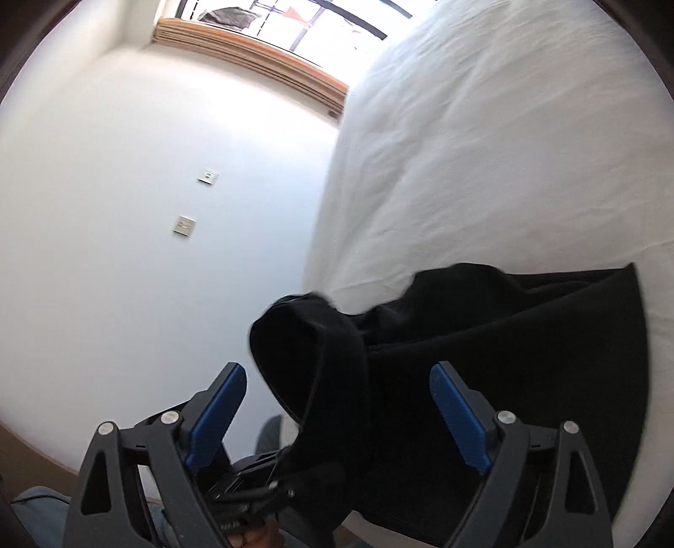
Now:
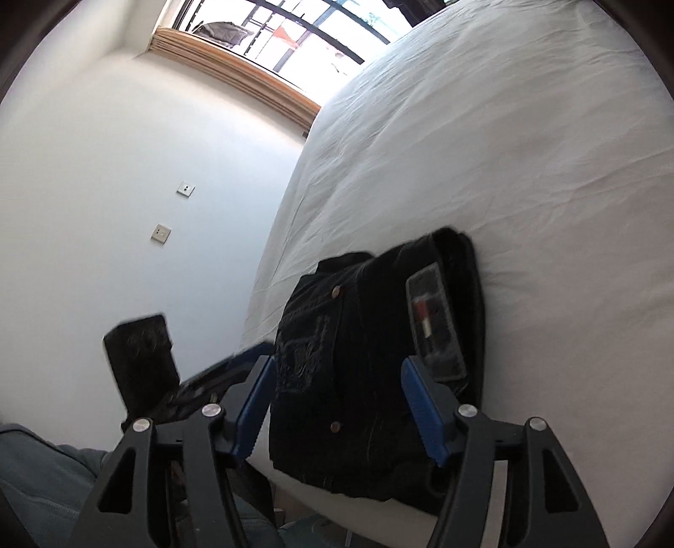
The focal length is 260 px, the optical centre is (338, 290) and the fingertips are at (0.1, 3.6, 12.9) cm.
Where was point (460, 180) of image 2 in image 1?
[600, 178]
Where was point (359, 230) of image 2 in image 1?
[467, 230]
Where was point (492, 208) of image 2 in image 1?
[649, 228]
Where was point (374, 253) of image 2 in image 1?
[504, 270]
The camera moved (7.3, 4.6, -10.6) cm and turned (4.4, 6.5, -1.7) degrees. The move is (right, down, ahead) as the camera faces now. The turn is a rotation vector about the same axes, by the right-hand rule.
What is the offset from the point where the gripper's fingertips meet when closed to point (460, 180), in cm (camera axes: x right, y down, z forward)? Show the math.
In image 1: (600, 178)
Lens distortion: too large to triangulate
Depth ~ 25.4 cm
Right of the camera ~ 13.9 cm
Down from the camera ~ -12.6 cm
From the fingertips = (right, down, depth) - fingertips = (13.9, -12.6, 25.4) - (0.1, 3.6, 12.9) = (13.8, -16.2, 12.5) cm
Would the fingertips close on that exact spot? no
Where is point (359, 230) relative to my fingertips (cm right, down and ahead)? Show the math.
In image 1: (467, 230)
Lens distortion: too large to triangulate
Depth ~ 36.1 cm
Right of the camera = (x - centre x) * depth / focal length = (359 - 338) * 36.1 / 260 = 2.9 cm
Down from the camera = (y - centre y) * depth / focal length = (230 - 290) * 36.1 / 260 = -8.3 cm
From the fingertips = (right, down, depth) - fingertips = (2.9, -8.3, 36.1) - (0.1, 3.6, 12.9) = (2.8, -11.9, 23.2) cm
Would the fingertips close on that exact spot? no
